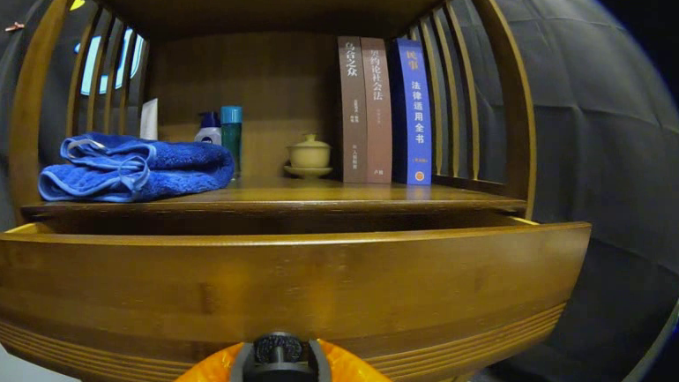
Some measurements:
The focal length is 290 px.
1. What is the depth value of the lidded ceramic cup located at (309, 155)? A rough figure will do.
0.47 metres
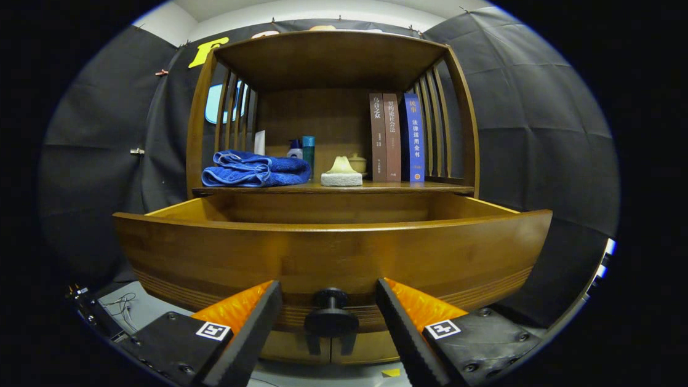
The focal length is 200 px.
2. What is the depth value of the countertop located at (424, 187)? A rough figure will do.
0.32 metres
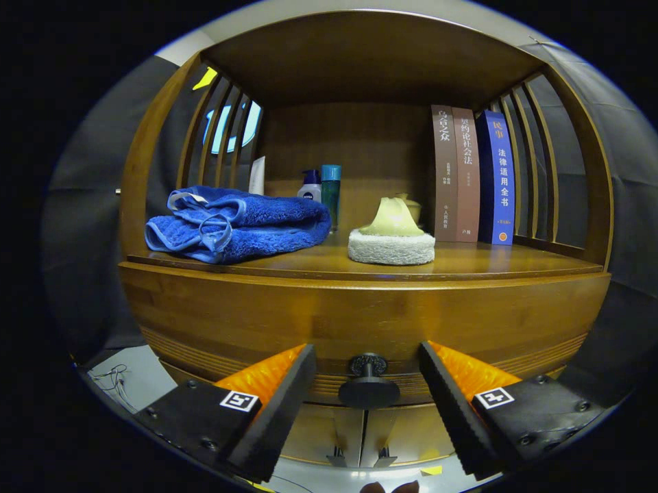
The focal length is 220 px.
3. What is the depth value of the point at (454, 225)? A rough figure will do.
0.30 metres
